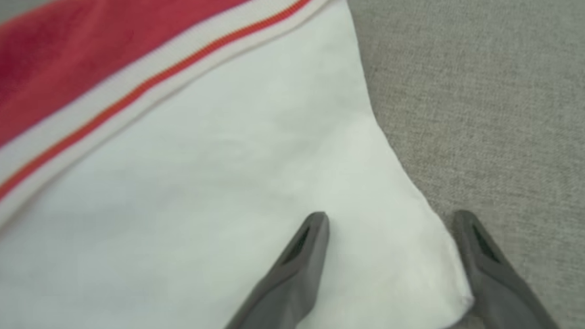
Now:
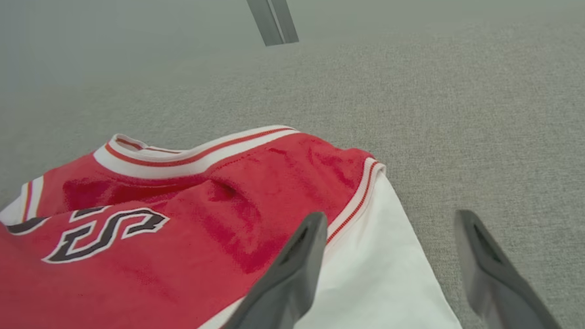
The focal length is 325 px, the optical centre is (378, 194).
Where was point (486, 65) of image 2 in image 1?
out of view
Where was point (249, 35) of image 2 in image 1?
out of view
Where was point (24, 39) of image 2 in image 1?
out of view
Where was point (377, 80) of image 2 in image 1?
out of view
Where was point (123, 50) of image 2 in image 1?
out of view
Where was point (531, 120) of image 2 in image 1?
out of view
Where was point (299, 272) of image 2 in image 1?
on the gripper
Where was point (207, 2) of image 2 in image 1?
out of view
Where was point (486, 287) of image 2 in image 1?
on the gripper
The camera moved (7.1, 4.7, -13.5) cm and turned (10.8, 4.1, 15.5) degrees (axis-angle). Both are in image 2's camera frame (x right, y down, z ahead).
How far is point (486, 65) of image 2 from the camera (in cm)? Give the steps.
Match in image 1: out of view, so can't triangulate
Depth ≈ 28.6 cm
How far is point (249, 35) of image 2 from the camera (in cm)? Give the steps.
Match in image 1: out of view, so can't triangulate
Depth ≈ 68.2 cm
